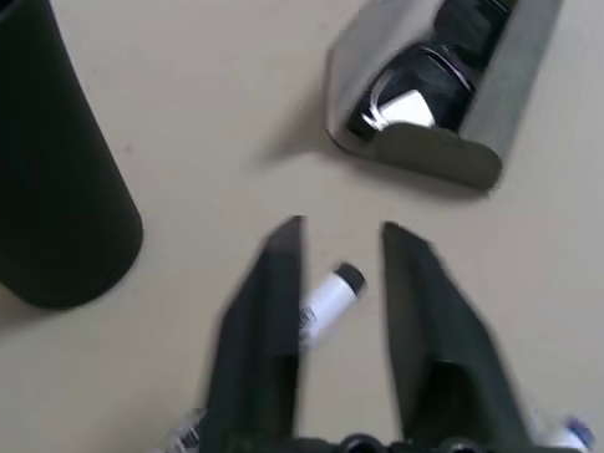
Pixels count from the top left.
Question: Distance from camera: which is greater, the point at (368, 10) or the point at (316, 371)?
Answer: The point at (368, 10).

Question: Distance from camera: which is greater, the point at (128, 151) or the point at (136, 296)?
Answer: The point at (128, 151).

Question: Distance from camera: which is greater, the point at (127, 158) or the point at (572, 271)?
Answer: The point at (127, 158).

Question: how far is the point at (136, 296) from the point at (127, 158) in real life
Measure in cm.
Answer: About 9.0 cm.

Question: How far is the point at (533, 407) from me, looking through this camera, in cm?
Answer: About 16.9 cm.

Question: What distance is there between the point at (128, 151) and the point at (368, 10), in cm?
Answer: About 14.7 cm.

